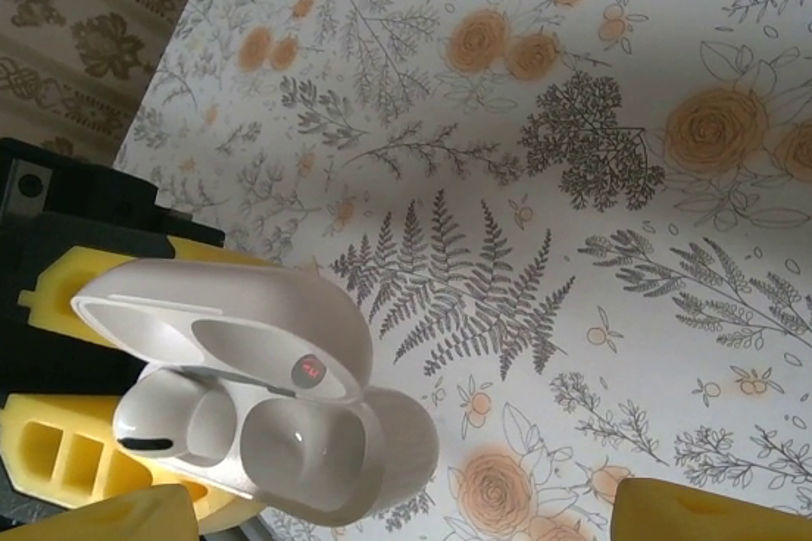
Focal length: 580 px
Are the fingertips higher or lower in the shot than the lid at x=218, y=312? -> The fingertips are lower in the shot.
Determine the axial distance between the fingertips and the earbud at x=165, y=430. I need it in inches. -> 0.4 in from the fingertips.
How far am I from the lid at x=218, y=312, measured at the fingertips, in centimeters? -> 4.4 cm from the fingertips.
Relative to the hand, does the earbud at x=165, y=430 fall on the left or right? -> Looks like left.
